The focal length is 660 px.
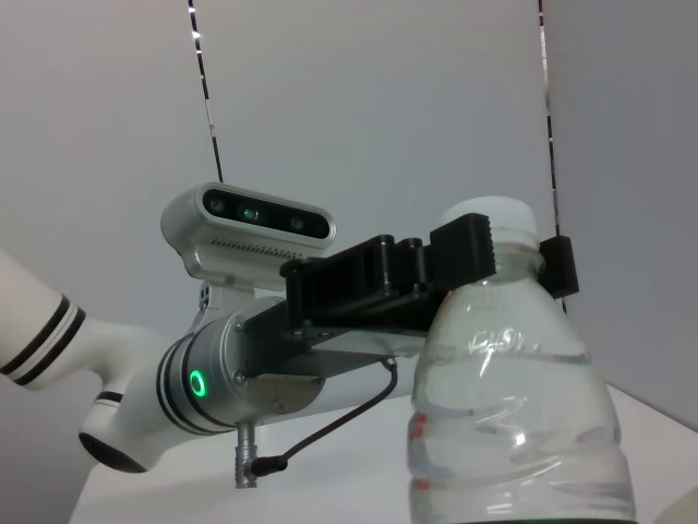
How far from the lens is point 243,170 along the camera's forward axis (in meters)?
0.76

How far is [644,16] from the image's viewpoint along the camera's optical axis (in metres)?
0.61

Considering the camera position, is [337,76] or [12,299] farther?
[337,76]

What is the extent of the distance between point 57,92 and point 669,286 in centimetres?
65.5

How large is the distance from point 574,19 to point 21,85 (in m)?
0.59

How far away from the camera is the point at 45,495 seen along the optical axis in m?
0.78

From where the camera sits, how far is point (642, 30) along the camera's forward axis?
24.31 inches

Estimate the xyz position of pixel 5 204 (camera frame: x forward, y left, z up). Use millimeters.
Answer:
(719, 377, 63)

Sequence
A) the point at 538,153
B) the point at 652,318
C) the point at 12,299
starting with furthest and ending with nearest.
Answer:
the point at 538,153
the point at 652,318
the point at 12,299

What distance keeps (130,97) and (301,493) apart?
45.1 cm

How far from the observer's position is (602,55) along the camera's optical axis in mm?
684

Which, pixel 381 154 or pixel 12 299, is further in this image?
pixel 381 154

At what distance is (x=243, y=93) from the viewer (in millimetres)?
740

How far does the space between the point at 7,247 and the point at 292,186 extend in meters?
0.32

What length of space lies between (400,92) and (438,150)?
0.267 feet

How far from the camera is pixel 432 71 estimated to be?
0.77 m

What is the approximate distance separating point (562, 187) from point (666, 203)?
18.5cm

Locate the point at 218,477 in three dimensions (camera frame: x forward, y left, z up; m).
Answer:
(0.664, 0.137, -0.214)

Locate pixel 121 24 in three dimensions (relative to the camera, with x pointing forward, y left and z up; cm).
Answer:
(70.8, 24.9, 25.4)

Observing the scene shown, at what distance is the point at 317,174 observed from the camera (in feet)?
2.53

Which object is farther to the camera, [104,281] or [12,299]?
[104,281]

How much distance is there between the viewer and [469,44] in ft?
2.54

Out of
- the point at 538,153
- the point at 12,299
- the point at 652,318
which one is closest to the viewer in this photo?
the point at 12,299
